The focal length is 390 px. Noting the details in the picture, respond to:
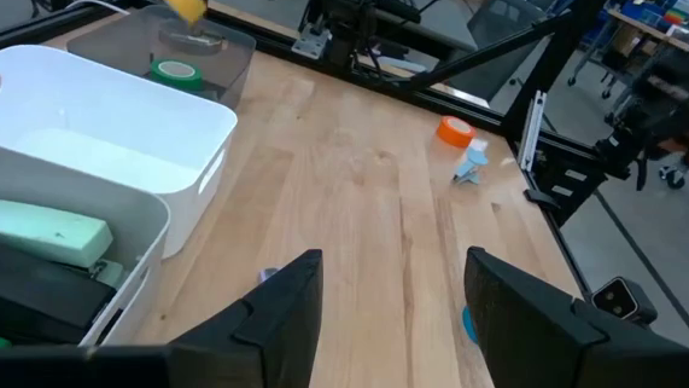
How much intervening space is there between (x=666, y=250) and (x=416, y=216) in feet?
9.496

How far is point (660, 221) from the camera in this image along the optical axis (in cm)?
278.3

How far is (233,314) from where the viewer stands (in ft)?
0.227

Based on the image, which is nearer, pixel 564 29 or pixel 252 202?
pixel 252 202

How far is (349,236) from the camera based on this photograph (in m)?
0.402

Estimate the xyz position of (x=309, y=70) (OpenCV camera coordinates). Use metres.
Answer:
(-0.061, -0.218, 0.694)

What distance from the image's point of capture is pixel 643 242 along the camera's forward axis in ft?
8.124

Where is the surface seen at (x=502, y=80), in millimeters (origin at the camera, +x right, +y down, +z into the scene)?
(508, -364, 1236)

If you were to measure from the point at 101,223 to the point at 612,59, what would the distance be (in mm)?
5739

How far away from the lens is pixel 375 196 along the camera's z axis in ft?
1.545

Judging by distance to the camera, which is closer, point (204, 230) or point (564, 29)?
point (204, 230)

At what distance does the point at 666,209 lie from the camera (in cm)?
300.0

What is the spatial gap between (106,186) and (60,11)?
0.445 meters

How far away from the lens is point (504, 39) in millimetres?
660

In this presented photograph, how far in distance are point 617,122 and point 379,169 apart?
0.564 meters

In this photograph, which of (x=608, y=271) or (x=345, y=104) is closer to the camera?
(x=345, y=104)

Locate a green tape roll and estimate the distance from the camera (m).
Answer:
(174, 71), 0.486 m

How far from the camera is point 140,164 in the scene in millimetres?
383
